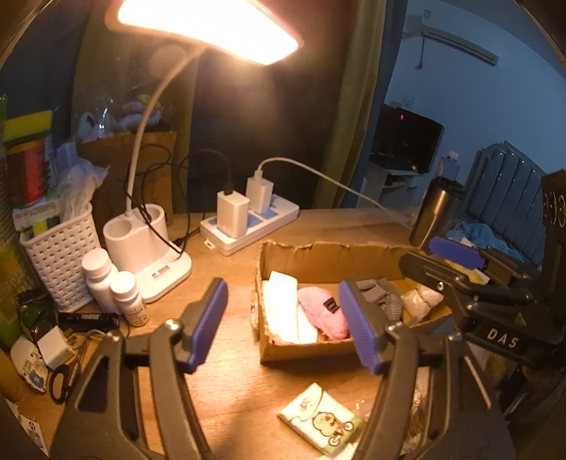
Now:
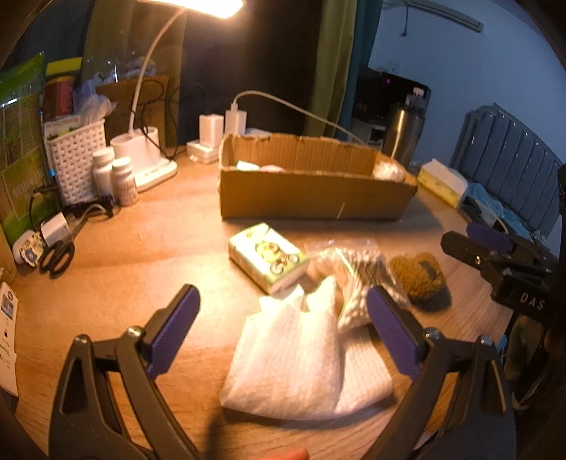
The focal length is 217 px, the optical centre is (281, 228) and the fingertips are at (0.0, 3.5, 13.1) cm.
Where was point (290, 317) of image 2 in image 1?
out of view
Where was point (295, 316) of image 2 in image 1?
out of view
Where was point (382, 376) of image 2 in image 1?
out of view
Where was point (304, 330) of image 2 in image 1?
out of view
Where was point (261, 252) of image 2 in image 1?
[319, 426]
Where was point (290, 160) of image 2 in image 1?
[332, 268]
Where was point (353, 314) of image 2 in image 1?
out of view
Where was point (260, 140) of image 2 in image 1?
[300, 248]
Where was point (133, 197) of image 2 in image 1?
[143, 319]
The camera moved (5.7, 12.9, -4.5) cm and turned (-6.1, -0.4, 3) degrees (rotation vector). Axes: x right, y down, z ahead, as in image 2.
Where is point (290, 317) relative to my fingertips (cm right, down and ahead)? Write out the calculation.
Match in image 1: out of view, so can't triangulate
Depth by eye ≈ 13.9 cm
Right of the camera ≈ 0.6 cm
Down from the camera ≈ 6.1 cm
Offset = (right, down, depth) - fingertips = (0.6, 6.1, 13.9) - (0.0, 3.5, 13.1) = (0.6, 2.6, 0.8) cm
Between the fingers? no
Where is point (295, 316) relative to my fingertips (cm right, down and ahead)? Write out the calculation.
Match in image 1: out of view, so can't triangulate
Depth by eye ≈ 14.1 cm
Right of the camera ≈ 1.0 cm
Down from the camera ≈ 6.1 cm
Offset = (right, down, depth) - fingertips = (1.0, 6.1, 14.1) - (0.0, 3.5, 13.1) = (1.0, 2.6, 1.0) cm
Between the fingers? no
